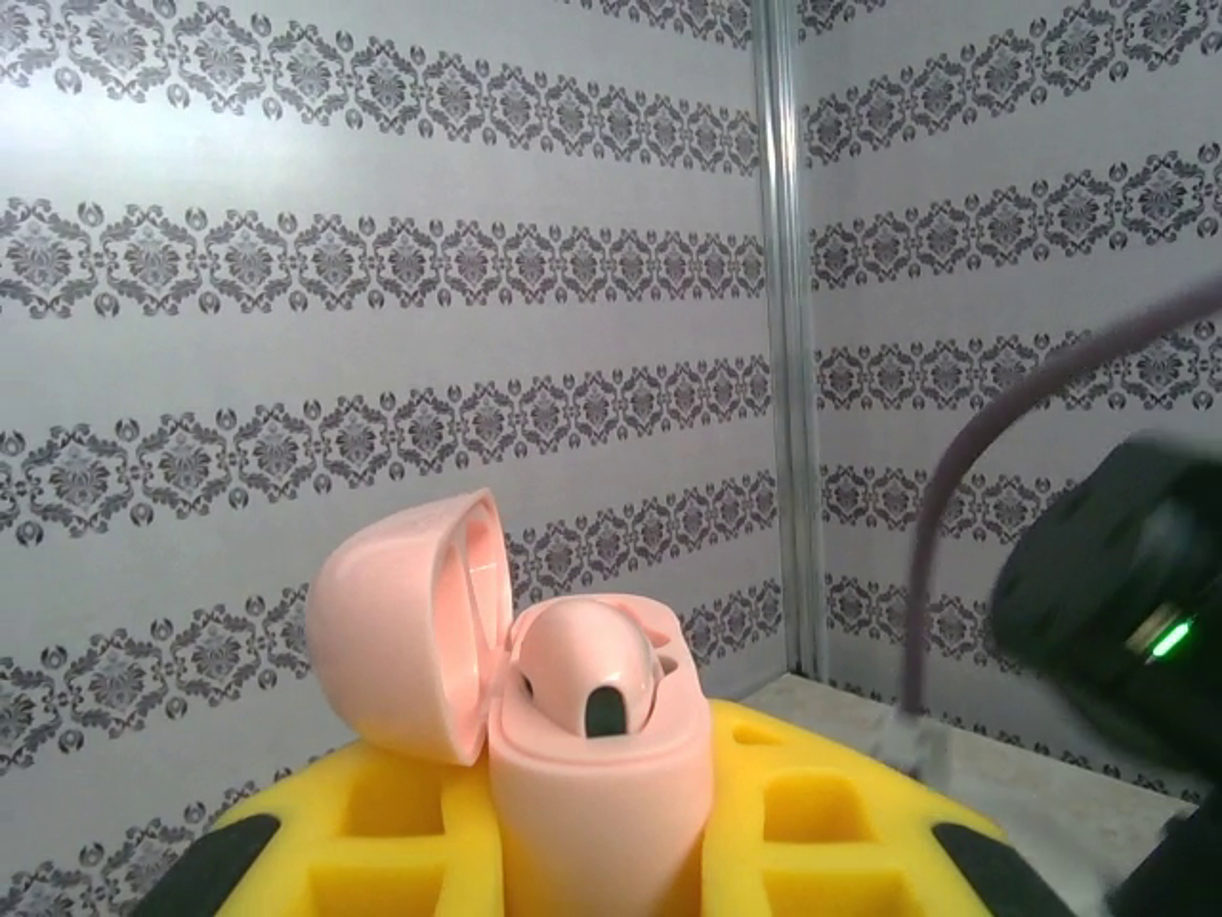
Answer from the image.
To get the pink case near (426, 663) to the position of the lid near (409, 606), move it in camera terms 0.2 cm to the left, 0.5 cm up and 0.0 cm forward.
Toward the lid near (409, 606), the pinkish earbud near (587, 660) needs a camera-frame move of 1.5 cm to the left, 0.6 cm up and 0.5 cm back.
